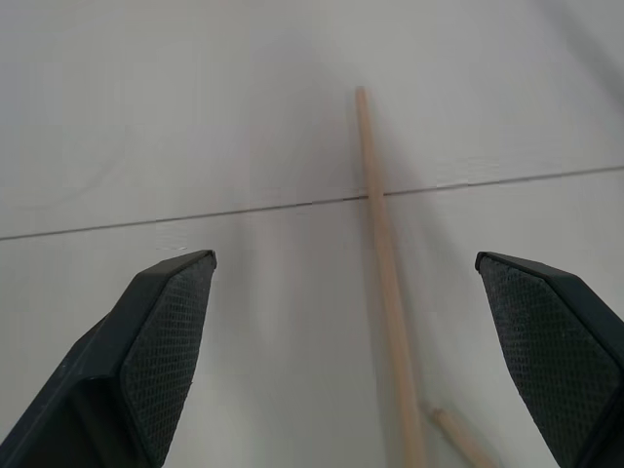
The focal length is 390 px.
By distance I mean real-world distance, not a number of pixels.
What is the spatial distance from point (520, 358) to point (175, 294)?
0.242 feet

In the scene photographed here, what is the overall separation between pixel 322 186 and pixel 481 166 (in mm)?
77

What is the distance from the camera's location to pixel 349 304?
15.3 cm

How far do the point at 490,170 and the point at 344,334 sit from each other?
106mm

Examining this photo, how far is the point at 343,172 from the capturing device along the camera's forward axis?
0.178 meters

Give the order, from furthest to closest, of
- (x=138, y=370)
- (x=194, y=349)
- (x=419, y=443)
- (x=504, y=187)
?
(x=504, y=187) → (x=419, y=443) → (x=194, y=349) → (x=138, y=370)

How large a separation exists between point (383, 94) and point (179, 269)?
154 millimetres

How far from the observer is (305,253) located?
6.36 inches

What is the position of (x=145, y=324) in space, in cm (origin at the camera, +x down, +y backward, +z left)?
(1.5, -6.4, 2.8)

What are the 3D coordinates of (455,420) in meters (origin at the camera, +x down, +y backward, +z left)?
(0.065, -0.135, -0.051)

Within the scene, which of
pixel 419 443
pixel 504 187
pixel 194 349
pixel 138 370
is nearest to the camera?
pixel 138 370

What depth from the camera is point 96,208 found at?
0.545 ft

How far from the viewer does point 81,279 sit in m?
0.153

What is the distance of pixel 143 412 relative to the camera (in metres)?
0.062

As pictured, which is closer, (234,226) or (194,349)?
(194,349)

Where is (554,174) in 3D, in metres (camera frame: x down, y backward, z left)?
(-0.030, -0.184, -0.116)

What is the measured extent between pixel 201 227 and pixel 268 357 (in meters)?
0.062

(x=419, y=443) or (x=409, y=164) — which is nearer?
(x=419, y=443)

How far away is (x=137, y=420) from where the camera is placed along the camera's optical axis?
2.39 inches

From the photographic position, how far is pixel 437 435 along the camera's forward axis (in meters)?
0.134

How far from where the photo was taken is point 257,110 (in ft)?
0.621
